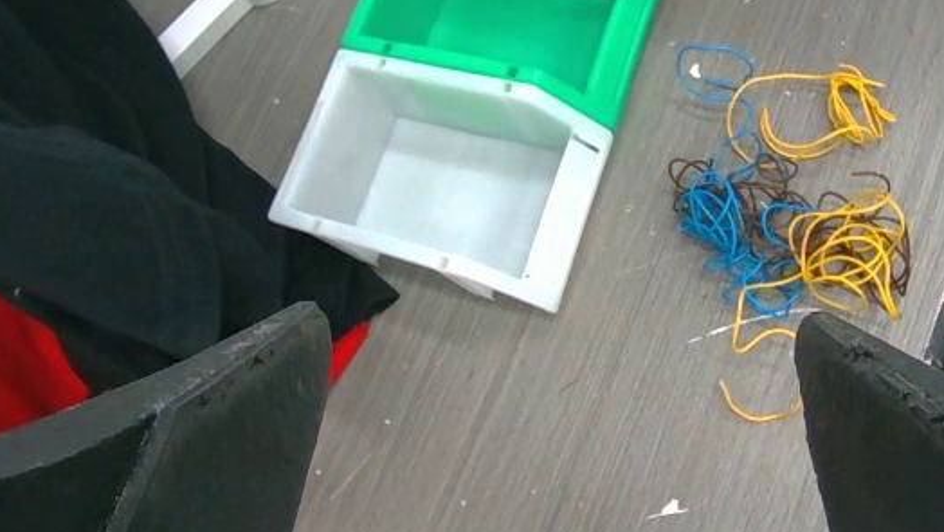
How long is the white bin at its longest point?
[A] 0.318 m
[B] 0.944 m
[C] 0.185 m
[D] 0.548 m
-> [C] 0.185 m
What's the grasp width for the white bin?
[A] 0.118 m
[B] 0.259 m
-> [A] 0.118 m
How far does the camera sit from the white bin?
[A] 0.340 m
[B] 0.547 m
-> [B] 0.547 m
